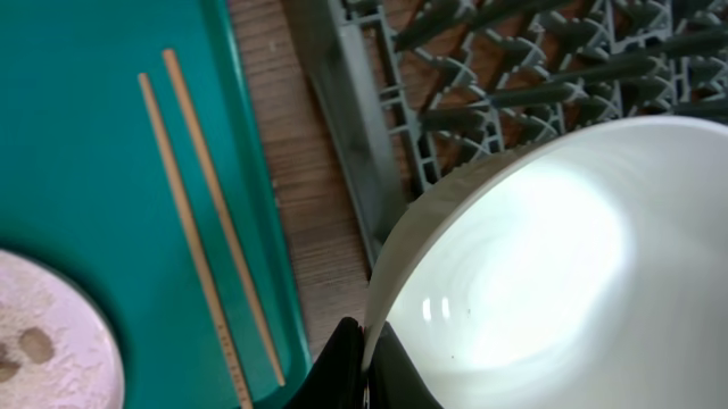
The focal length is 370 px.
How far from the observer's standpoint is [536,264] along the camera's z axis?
0.120 meters

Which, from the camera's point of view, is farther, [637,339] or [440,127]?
[440,127]

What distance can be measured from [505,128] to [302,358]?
0.227 meters

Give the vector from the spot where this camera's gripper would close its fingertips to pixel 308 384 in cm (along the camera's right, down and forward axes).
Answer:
(-0.8, -0.4, -3.4)

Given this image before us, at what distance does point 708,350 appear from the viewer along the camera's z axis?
4.68 inches

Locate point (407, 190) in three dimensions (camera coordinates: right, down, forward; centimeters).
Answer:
(3.0, -1.1, 26.3)

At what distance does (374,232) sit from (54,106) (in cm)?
20.0

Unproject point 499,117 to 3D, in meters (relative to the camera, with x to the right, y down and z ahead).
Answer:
(0.098, -0.064, 0.269)

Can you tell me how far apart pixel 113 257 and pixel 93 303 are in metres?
0.030

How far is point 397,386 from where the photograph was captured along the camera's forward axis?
6.0cm

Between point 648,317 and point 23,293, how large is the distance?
0.311 metres

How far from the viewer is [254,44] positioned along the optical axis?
23.2cm

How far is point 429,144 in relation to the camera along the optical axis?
258 mm

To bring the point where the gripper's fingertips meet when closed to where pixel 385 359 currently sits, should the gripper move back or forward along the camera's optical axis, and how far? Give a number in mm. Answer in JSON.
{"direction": "back", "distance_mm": 25}

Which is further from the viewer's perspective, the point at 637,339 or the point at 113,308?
the point at 113,308

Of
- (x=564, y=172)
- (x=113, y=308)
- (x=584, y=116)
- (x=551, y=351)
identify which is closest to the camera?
(x=564, y=172)

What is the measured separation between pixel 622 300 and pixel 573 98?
196mm

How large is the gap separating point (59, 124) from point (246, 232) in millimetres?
124

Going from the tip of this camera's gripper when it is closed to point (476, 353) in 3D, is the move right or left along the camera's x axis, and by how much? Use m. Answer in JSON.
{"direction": "right", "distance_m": 0.041}

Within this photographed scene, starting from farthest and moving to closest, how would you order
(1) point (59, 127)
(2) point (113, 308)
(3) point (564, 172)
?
1. (2) point (113, 308)
2. (1) point (59, 127)
3. (3) point (564, 172)

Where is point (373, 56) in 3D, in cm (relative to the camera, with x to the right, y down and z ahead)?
(0.6, -9.9, 24.4)

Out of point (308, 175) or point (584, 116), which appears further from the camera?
point (584, 116)

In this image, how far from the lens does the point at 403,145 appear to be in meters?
0.255

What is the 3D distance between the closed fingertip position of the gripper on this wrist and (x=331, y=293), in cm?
18.3

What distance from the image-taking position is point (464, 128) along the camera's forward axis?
0.857 feet

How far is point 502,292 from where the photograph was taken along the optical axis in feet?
0.403

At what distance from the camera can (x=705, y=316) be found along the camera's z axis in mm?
111
